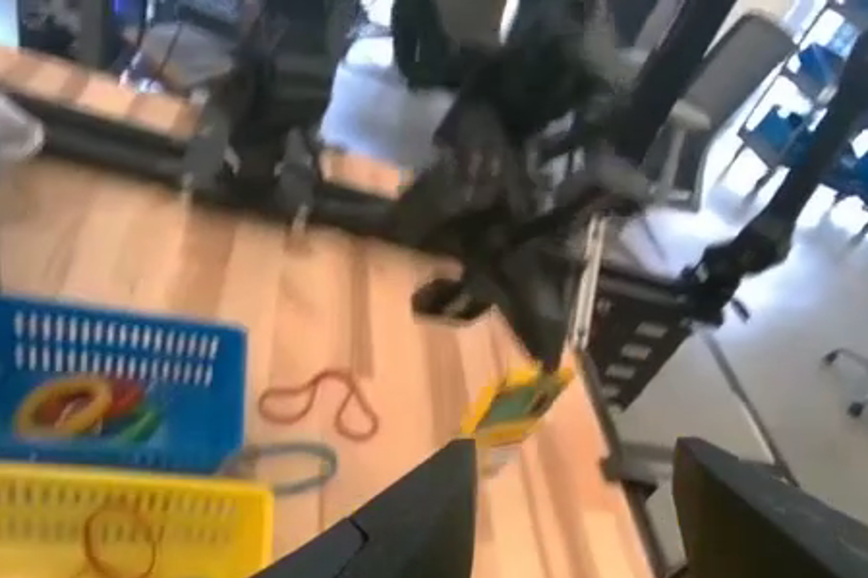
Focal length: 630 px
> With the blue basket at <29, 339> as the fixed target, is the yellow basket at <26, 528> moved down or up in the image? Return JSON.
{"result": "up"}
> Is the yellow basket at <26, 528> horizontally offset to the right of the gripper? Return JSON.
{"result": false}
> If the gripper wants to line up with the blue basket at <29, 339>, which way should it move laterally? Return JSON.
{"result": "left"}
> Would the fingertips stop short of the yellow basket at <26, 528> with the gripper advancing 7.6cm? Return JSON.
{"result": true}
